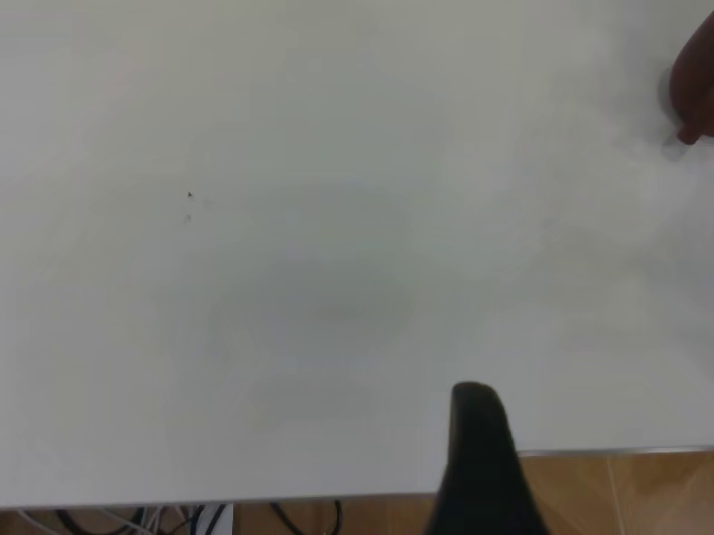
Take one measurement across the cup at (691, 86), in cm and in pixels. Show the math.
Real size ~ 8.1 cm
Endpoints: (691, 37), (691, 144)
Size in the image = 144 - 37 = 107 px
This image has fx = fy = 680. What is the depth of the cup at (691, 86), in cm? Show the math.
Distance from the camera = focal length * real size / size in the image = 680 * 8.1 / 107 = 51.5 cm
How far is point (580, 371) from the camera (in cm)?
48.9
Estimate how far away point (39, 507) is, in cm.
46.4
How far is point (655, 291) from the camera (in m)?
0.51
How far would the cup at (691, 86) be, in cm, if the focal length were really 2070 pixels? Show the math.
Distance from the camera = focal length * real size / size in the image = 2070 * 8.1 / 107 = 156.7 cm
